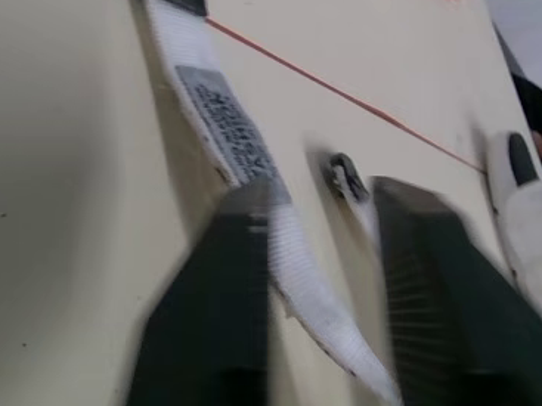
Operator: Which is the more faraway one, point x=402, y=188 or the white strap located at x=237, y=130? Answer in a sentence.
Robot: That's the white strap located at x=237, y=130.
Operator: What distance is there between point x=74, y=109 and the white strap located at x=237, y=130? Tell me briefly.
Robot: Close to 4.0 cm.
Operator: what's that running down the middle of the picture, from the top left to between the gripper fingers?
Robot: a white fabric strap
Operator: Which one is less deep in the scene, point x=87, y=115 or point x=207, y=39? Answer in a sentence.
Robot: I'd say point x=87, y=115.
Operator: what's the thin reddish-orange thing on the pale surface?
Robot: a thin line or cord
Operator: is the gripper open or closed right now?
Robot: it's open
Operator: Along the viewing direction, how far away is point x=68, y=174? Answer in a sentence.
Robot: That's 10.8 cm.
